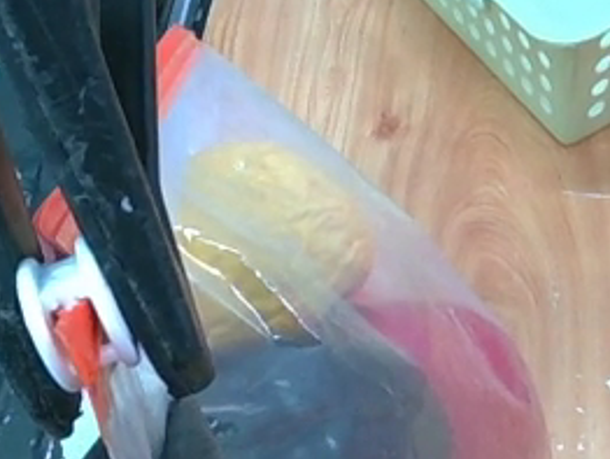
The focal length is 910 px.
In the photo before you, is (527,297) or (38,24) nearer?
(38,24)

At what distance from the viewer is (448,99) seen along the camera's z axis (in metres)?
0.481

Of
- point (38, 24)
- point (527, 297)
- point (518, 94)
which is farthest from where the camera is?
point (518, 94)

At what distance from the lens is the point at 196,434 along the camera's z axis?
4.77 inches

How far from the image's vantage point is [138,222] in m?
0.093

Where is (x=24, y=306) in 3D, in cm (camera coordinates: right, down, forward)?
(-3.0, 0.8, 9.3)

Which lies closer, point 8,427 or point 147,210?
point 147,210

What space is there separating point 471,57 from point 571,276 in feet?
0.457

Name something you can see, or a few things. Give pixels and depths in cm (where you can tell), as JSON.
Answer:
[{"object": "bag", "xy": [206, 138]}, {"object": "slider", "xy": [68, 311], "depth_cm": 9.2}]

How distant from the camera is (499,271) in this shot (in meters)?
0.421

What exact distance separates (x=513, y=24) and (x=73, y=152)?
339 mm

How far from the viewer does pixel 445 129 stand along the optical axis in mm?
471

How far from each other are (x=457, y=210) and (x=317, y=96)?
10.6 centimetres

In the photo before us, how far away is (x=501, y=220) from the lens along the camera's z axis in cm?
43.6

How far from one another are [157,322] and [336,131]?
39.2cm

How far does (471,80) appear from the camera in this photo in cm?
48.4

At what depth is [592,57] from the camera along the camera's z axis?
0.396 m

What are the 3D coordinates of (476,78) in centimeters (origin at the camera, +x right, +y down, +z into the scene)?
(8.6, -7.7, 48.4)
